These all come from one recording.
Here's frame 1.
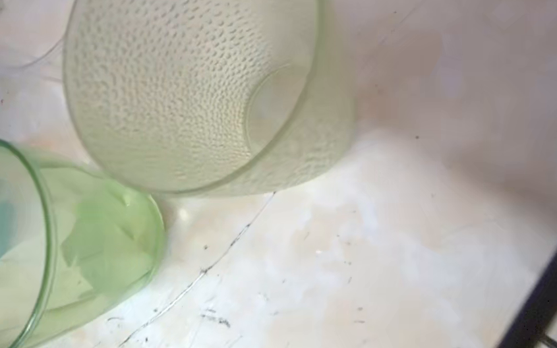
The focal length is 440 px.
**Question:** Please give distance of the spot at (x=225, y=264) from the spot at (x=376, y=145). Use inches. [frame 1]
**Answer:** 3.7 inches

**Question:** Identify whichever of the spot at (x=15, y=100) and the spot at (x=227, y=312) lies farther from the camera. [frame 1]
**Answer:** the spot at (x=15, y=100)

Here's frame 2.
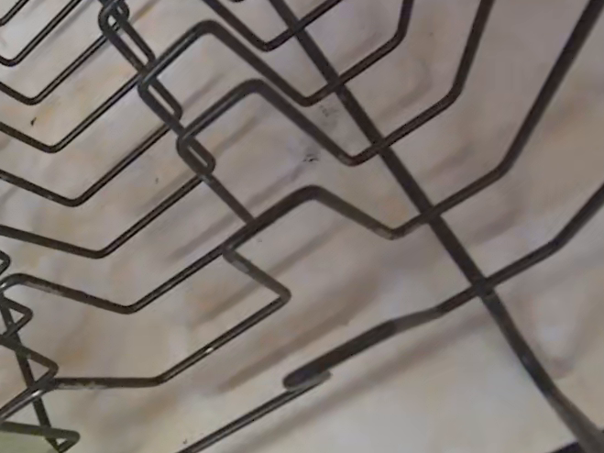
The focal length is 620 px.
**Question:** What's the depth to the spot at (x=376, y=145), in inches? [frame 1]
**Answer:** 8.2 inches

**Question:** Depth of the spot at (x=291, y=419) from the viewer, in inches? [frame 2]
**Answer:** 8.4 inches

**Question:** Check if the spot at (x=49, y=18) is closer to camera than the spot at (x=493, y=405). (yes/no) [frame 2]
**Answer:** no

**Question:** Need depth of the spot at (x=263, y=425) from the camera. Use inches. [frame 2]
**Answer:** 8.5 inches

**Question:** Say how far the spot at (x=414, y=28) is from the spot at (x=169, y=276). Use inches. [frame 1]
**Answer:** 6.6 inches

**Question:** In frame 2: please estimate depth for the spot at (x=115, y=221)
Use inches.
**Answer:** 9.8 inches

